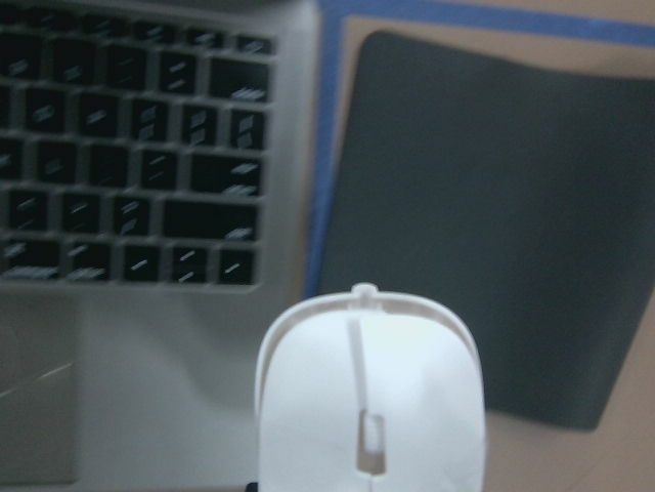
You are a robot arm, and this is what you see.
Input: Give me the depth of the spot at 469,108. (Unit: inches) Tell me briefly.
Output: Maybe 8.5 inches.
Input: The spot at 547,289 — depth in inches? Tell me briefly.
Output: Somewhere near 9.4 inches.
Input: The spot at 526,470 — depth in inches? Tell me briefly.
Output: Roughly 10.4 inches from the viewpoint.
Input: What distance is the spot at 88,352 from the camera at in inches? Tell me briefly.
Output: The depth is 8.0 inches.
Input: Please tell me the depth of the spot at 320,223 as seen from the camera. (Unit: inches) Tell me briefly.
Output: Roughly 8.5 inches from the viewpoint.
